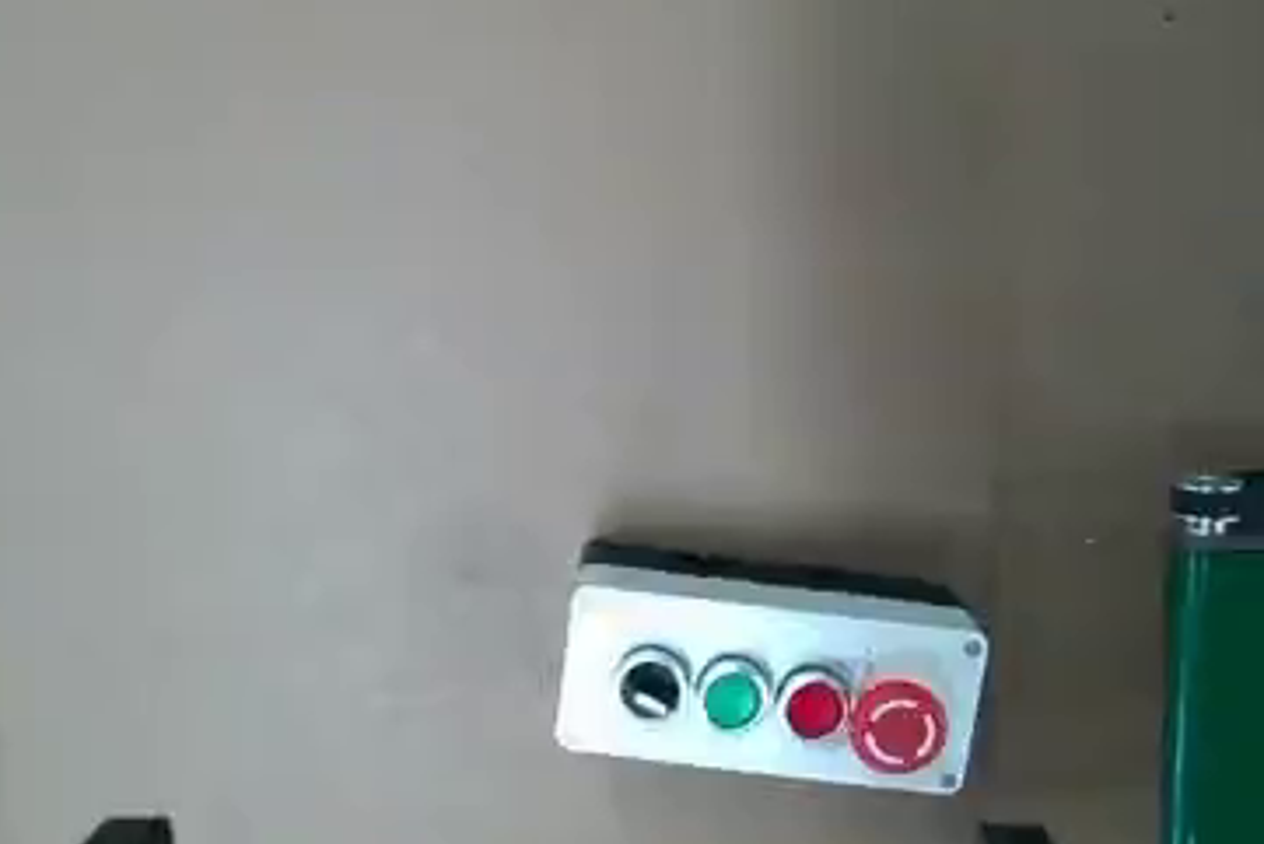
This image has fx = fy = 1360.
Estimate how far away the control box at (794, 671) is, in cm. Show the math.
Actual size: about 16.8 cm
Edges: (570, 643), (980, 695)
Apparent size = sqrt((980 - 570)^2 + (695 - 643)^2) = 413 px
Distance = focal length * actual size / apparent size = 1360 * 16.8 / 413 = 55.3 cm
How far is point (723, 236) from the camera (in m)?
0.587
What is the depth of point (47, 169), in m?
0.578
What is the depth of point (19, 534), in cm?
60.7
